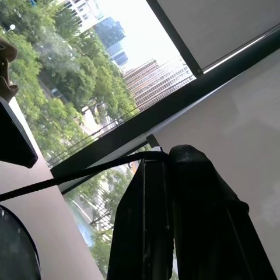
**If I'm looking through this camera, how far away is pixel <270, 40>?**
The depth of pixel <270, 40> is 587 millimeters.

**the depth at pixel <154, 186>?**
Pixel <154, 186> is at a depth of 69 millimeters.

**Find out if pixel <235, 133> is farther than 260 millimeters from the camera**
Yes.

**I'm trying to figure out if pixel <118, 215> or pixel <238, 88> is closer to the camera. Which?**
Between pixel <238, 88> and pixel <118, 215>, the nearer to the camera turns out to be pixel <118, 215>.

